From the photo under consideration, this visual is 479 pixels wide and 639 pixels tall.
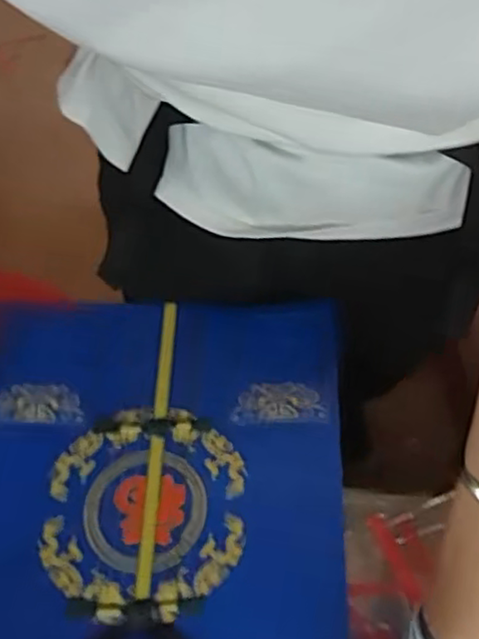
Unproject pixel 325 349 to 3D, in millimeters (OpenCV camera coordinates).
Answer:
(70, 23, 530)

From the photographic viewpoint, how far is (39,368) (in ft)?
1.793

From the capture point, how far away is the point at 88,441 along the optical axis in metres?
0.526

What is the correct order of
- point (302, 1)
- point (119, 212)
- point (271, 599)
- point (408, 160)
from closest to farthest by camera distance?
1. point (302, 1)
2. point (408, 160)
3. point (271, 599)
4. point (119, 212)

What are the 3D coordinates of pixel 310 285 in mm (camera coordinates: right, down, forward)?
(59, -30, 541)

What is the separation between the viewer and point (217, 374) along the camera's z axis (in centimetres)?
54.2

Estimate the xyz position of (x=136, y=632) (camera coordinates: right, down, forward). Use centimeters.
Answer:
(-6.6, 20.6, 46.2)

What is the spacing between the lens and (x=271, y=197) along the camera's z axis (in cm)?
40.5

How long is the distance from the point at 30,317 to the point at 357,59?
407 millimetres

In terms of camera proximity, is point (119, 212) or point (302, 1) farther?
point (119, 212)

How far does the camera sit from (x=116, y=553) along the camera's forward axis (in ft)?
1.601

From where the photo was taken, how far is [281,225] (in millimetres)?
429

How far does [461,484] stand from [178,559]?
0.223 meters

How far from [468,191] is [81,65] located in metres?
0.264

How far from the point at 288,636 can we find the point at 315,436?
0.443ft

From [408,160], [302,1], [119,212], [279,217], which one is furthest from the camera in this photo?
[119,212]

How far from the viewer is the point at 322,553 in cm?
47.3

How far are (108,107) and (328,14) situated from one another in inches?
9.89

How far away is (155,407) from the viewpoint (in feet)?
1.750

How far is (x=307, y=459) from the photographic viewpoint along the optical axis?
19.76 inches

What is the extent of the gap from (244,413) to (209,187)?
190mm

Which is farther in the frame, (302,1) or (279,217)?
(279,217)
